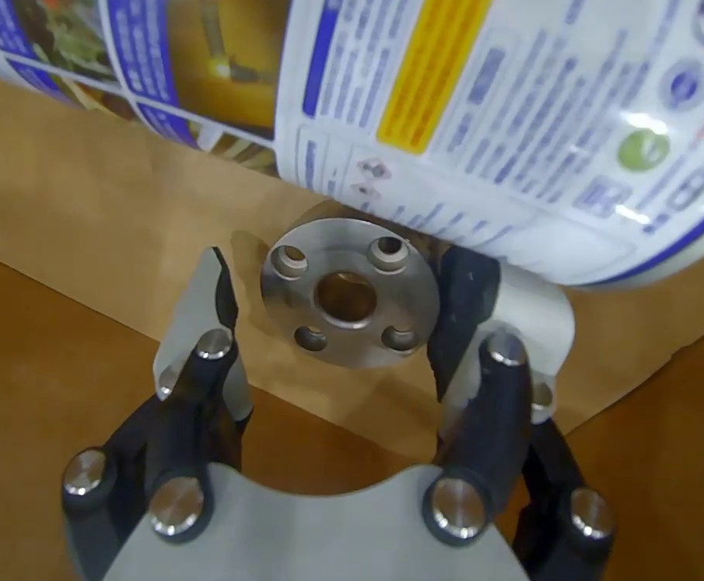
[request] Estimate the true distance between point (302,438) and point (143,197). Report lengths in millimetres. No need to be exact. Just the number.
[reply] 125
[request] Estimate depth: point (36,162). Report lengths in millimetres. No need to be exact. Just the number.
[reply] 130
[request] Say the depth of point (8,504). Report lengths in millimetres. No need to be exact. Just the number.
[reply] 111
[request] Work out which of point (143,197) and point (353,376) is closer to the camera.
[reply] point (143,197)
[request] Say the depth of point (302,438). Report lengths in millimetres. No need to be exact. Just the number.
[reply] 177
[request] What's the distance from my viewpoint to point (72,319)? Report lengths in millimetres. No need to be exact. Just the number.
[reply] 163
